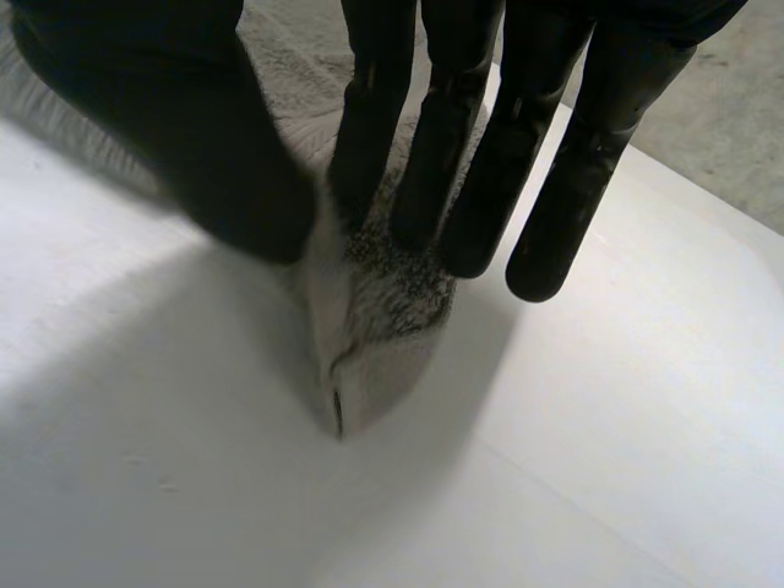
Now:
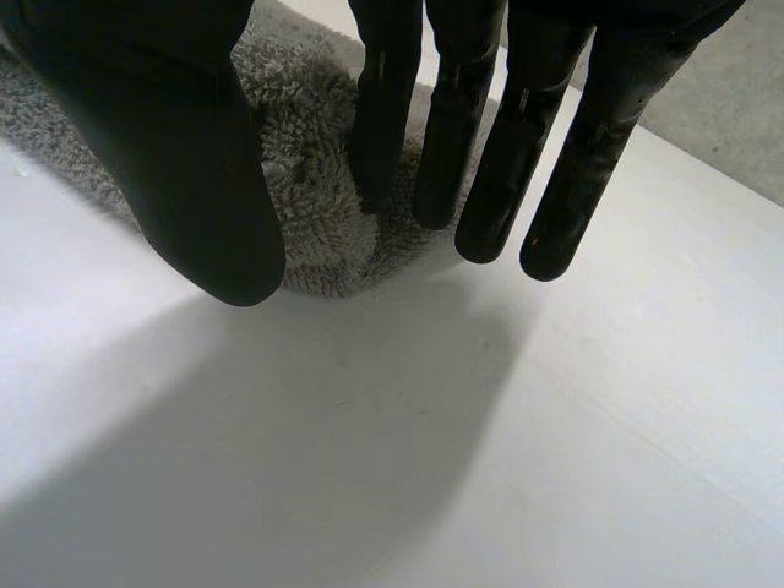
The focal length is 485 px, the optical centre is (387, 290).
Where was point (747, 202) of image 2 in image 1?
[667, 181]
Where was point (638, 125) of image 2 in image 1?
[559, 102]
